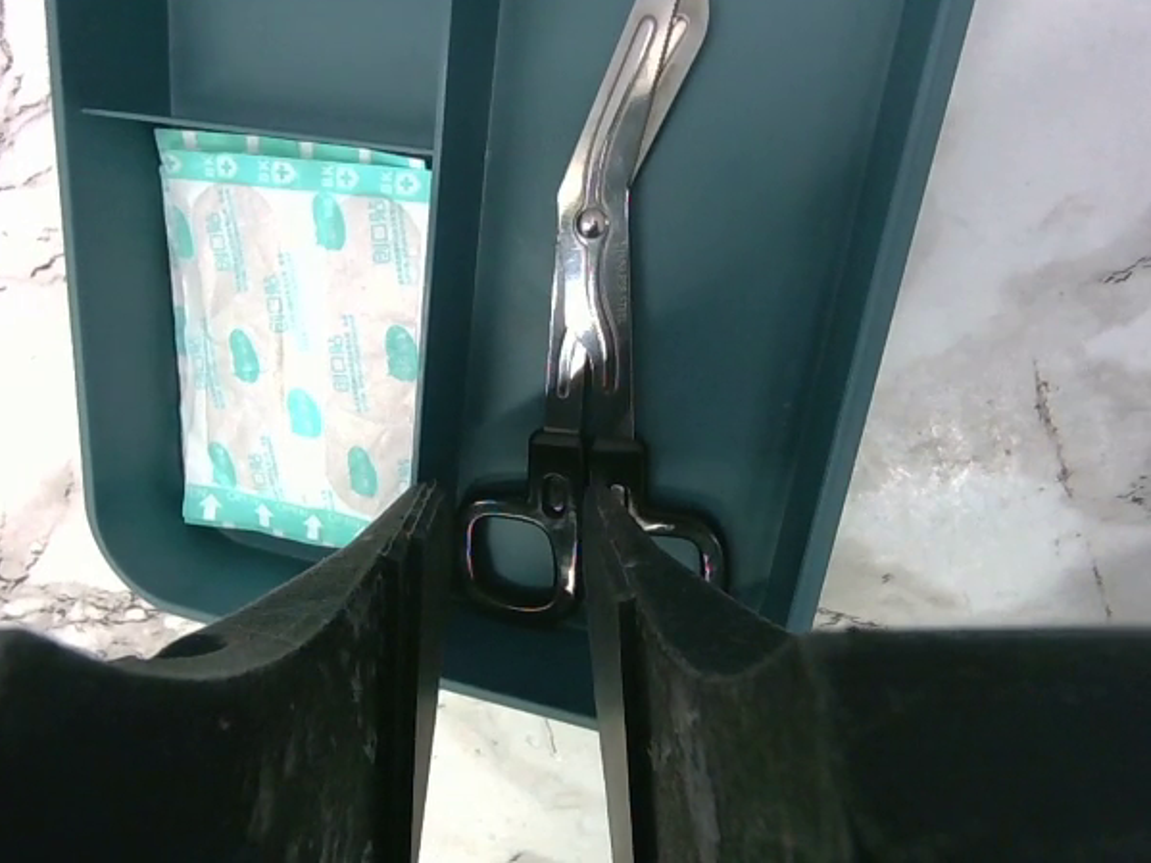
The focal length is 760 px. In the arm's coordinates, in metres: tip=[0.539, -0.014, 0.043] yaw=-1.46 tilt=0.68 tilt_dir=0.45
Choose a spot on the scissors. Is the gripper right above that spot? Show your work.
Scissors: at (585, 439)
Going straight down, the gripper lands at: (531, 484)
Error right in the image ~ 0.011 m
Error up in the image ~ 0.011 m
Image right, in the arm's axes = (cos(yaw), sin(yaw)) = (cos(-1.46), sin(-1.46)) = (0.111, -0.994)
Image up, in the arm's axes = (-sin(yaw), cos(yaw)) = (0.994, 0.111)
Move = error right * image right + error up * image up = 0.011 * (0.111, -0.994) + 0.011 * (0.994, 0.111) = (0.012, -0.010) m
Goal = tip + move = (0.539, -0.014) + (0.012, -0.010) = (0.551, -0.024) m
Length of the move = sqrt(0.012**2 + (-0.010)**2) = 0.016 m
Lined up (within 0.02 m)? 0.016 < 0.02, so yes
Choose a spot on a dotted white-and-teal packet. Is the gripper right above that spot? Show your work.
Dotted white-and-teal packet: at (294, 237)
Going straight down, the gripper lands at: (531, 484)
Error right in the image ~ -0.053 m
Error up in the image ~ 0.052 m
Image right, in the arm's axes = (cos(yaw), sin(yaw)) = (cos(-1.46), sin(-1.46)) = (0.111, -0.994)
Image up, in the arm's axes = (-sin(yaw), cos(yaw)) = (0.994, 0.111)
Move = error right * image right + error up * image up = -0.053 * (0.111, -0.994) + 0.052 * (0.994, 0.111) = (0.046, 0.058) m
Goal = tip + move = (0.539, -0.014) + (0.046, 0.058) = (0.585, 0.044) m
Length of the move = sqrt(0.046**2 + 0.058**2) = 0.074 m
Lined up (within 0.02 m)? 0.074 >= 0.02, so no
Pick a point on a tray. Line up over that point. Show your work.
Tray: at (452, 54)
Going straight down, the gripper lands at: (531, 484)
Error right in the image ~ -0.008 m
Error up in the image ~ 0.083 m
Image right, in the arm's axes = (cos(yaw), sin(yaw)) = (cos(-1.46), sin(-1.46)) = (0.111, -0.994)
Image up, in the arm's axes = (-sin(yaw), cos(yaw)) = (0.994, 0.111)
Move = error right * image right + error up * image up = -0.008 * (0.111, -0.994) + 0.083 * (0.994, 0.111) = (0.082, 0.017) m
Goal = tip + move = (0.539, -0.014) + (0.082, 0.017) = (0.621, 0.003) m
Length of the move = sqrt(0.082**2 + 0.017**2) = 0.084 m
Lined up to begin with (within 0.02 m)? 0.084 >= 0.02, so no
